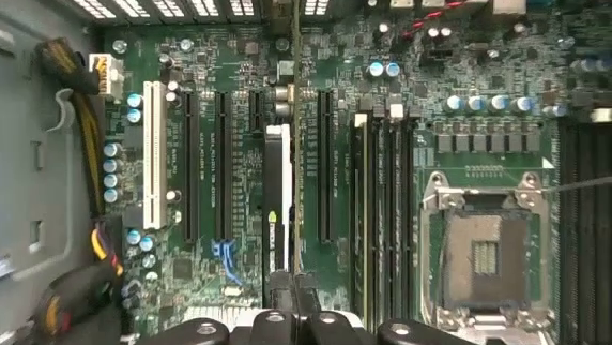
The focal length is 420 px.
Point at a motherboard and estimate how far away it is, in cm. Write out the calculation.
Pixel: (380, 158)
Opposite edges: (106, 175), (594, 175)
Size in the image = 594 - 106 = 488 px
True size: about 29.1 cm
Depth = focal length * true size / size in the image = 420 * 29.1 / 488 = 25.0 cm
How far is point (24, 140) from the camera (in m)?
0.192
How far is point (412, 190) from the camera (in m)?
0.251
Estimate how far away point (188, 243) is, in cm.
25.6
